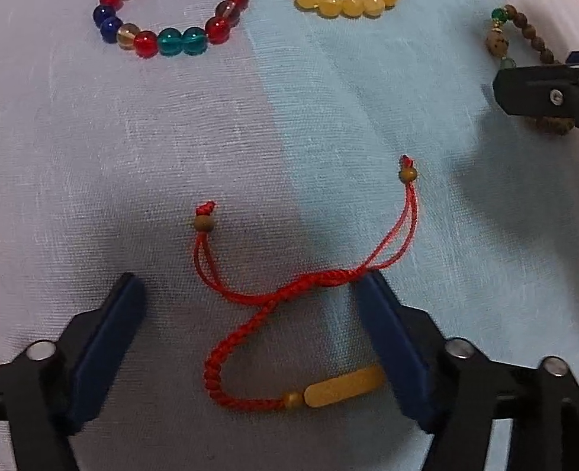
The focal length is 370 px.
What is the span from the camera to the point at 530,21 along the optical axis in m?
0.14

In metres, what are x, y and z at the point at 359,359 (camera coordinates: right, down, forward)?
(0.025, 0.044, 0.121)

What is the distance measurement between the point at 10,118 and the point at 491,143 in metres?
0.20

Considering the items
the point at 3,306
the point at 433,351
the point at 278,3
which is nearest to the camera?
the point at 433,351

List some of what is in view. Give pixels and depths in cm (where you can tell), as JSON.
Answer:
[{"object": "red cord bracelet", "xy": [289, 333]}, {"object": "wooden bracelet", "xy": [523, 28]}, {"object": "multicolour glass bead bracelet", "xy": [173, 2]}, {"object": "pale striped cloth", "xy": [76, 132], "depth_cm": 11.3}]

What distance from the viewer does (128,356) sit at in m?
0.11

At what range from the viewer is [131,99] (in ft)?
0.38

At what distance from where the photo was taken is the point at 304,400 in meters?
0.11

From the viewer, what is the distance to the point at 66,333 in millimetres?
78

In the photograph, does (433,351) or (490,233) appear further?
(490,233)

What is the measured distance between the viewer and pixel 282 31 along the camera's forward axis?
0.414 feet

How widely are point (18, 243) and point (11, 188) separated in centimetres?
2.2

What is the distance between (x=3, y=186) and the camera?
107 millimetres

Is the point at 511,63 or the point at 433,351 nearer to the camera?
the point at 433,351

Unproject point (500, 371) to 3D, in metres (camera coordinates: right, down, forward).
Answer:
(0.053, 0.035, 0.075)

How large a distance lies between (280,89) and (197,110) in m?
0.03

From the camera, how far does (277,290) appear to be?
0.388 feet

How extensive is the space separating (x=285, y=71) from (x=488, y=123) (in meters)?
0.09
